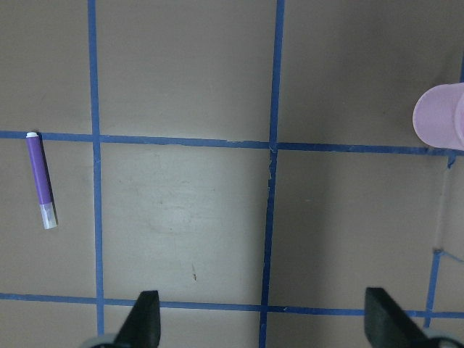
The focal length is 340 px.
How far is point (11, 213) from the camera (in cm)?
48.1
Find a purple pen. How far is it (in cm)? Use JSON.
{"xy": [32, 141], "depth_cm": 45.2}
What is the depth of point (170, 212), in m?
0.476
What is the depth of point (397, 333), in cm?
10.8
